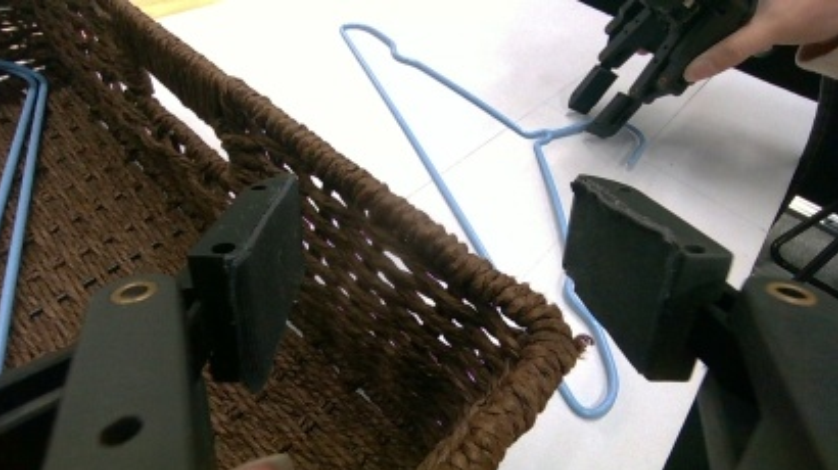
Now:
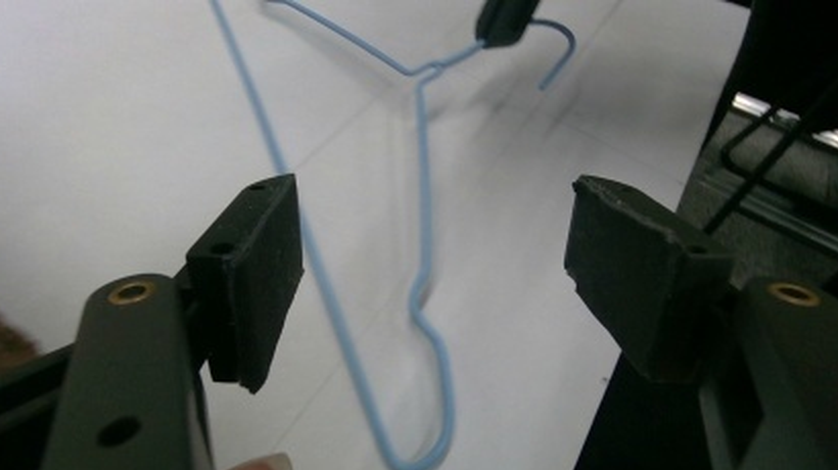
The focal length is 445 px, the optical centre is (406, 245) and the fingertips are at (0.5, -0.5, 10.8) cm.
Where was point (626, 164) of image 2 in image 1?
[716, 211]
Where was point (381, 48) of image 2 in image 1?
[505, 113]
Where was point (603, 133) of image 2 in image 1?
[697, 183]
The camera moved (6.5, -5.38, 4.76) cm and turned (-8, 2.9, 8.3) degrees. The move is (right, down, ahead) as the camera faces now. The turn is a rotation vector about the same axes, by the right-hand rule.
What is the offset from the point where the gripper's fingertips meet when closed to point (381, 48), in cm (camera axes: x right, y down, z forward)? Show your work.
Match in image 1: (505, 113)
Lens distortion: small
Without the rotation = (505, 113) rotated by (8, -2.9, -8.3) degrees = (461, 32)
Shift in x = 461 - 381 = 80 px
Pixels from centre = 461 - 406 = 55 px
Depth = (focal length * move right - pixels from centre * move ahead) / shift = (445 * 6.5 - 55 * 4.76) / 80 = (2892.5 - 261.8) / 80 = 2630.7 / 80 = 32.9 cm
Right of the camera = (x - centre x) * depth / focal length = (381 - 406) * 32.9 / 445 = -1.8 cm
Down from the camera = (y - centre y) * depth / focal length = (48 - 245) * 32.9 / 445 = -14.6 cm
From the fingertips = (right, down, depth) - fingertips = (-1.8, -14.6, 32.9) - (0.5, -0.5, 10.8) = (-2.3, -14.1, 22.1) cm
Is that point where the fingertips would close? no
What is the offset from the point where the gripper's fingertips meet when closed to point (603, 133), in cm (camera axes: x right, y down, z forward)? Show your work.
Match in image 1: (697, 183)
Lens distortion: small
Without the rotation = (697, 183) rotated by (8, -2.9, -8.3) degrees = (659, 81)
Shift in x = 659 - 603 = 56 px
Pixels from centre = 659 - 406 = 253 px
Depth = (focal length * move right - pixels from centre * move ahead) / shift = (445 * 6.5 - 253 * 4.76) / 56 = (2892.5 - 1204.28) / 56 = 1688.22 / 56 = 30.1 cm
Right of the camera = (x - centre x) * depth / focal length = (603 - 406) * 30.1 / 445 = 13.3 cm
Down from the camera = (y - centre y) * depth / focal length = (133 - 245) * 30.1 / 445 = -7.6 cm
From the fingertips = (right, down, depth) - fingertips = (13.3, -7.6, 30.1) - (0.5, -0.5, 10.8) = (12.8, -7.1, 19.3) cm
Is that point where the fingertips would close? no
